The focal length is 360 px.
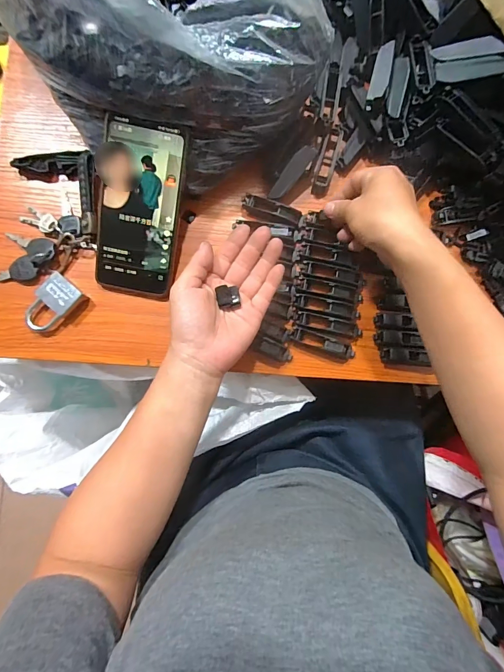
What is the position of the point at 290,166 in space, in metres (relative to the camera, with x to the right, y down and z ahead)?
(0.042, -0.183, 0.380)

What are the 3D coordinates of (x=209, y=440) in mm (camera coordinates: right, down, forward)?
(-49, 120, 414)

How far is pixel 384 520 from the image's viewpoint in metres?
0.378

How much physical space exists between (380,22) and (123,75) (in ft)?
0.905

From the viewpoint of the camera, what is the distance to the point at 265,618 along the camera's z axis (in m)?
0.201

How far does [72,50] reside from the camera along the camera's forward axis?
29.7 cm

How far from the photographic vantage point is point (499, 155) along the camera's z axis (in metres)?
0.349

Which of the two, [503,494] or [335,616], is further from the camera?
[503,494]

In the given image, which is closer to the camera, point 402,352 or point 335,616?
point 335,616

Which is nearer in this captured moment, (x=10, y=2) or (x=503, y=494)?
(x=503, y=494)

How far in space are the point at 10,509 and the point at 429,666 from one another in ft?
3.615

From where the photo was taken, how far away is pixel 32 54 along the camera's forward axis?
312mm

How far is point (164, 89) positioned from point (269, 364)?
0.908 ft

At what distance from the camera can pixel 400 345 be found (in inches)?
15.22

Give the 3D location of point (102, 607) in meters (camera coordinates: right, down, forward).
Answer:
(-0.103, 0.187, 0.253)

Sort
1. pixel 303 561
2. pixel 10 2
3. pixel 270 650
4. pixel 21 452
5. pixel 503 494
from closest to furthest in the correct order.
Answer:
pixel 270 650, pixel 303 561, pixel 503 494, pixel 10 2, pixel 21 452

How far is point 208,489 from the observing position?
42.8 centimetres

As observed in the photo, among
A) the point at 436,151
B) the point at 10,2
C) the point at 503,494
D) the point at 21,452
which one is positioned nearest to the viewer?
the point at 503,494

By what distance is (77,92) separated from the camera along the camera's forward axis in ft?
1.069

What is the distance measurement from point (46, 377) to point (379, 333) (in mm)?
445

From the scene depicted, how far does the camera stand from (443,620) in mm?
202

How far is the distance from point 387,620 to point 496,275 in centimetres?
36.1

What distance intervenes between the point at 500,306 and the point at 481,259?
0.057 metres
